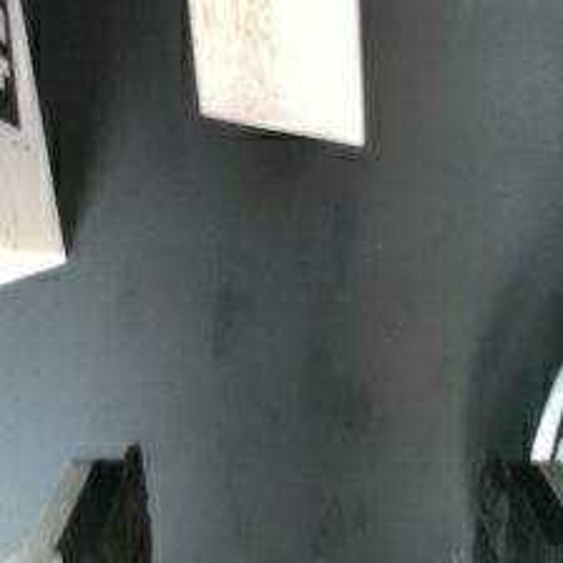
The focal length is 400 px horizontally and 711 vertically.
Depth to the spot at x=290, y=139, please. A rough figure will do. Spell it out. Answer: one hundred twenty millimetres
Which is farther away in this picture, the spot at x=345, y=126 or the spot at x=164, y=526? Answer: the spot at x=164, y=526
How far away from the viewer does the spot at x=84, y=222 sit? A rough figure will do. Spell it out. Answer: one hundred twenty-one millimetres
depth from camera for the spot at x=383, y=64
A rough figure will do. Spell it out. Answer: one hundred eighteen millimetres
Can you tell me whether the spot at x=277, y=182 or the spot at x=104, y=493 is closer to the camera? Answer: the spot at x=104, y=493
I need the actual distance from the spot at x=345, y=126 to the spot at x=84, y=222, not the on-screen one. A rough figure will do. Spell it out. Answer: eighty-three millimetres
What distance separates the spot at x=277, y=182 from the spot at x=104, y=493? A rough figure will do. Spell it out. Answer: sixty-nine millimetres
